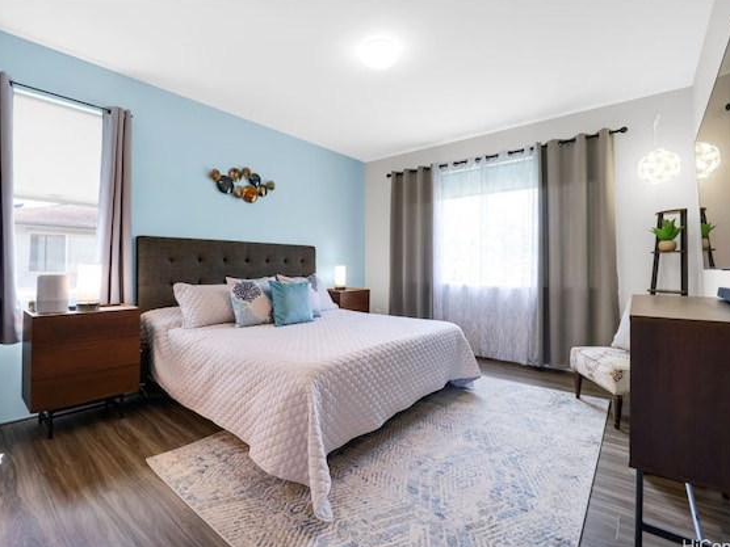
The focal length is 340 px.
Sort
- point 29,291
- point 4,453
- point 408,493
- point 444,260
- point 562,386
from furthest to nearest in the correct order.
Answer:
point 444,260 > point 562,386 > point 29,291 > point 4,453 > point 408,493

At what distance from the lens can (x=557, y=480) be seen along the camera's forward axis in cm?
169

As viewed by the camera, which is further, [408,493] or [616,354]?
[616,354]

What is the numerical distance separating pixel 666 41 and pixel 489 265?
2.27 m

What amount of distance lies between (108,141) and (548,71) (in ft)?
11.3

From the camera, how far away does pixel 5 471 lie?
1.78m

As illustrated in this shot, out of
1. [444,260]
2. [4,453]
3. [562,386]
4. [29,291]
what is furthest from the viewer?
[444,260]

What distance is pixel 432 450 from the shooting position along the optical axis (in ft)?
6.46

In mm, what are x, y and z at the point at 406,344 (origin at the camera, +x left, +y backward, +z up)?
(-277, -2254, -473)

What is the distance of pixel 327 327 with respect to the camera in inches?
105

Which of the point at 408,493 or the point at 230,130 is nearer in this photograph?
the point at 408,493

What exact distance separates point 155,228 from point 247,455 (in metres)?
2.11

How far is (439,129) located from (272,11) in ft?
7.46

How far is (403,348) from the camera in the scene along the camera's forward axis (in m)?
2.21

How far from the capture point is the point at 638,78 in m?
2.73

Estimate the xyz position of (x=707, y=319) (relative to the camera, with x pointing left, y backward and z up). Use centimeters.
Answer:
(-93, -91, -13)

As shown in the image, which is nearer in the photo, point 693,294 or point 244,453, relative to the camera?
point 244,453

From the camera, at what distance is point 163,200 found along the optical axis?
119 inches

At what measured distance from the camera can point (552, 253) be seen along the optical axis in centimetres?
341

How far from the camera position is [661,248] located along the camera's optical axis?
268 cm

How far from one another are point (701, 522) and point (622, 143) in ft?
9.88

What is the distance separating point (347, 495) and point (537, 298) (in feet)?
9.08

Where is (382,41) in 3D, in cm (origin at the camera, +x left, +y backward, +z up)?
(-12, -229, 157)
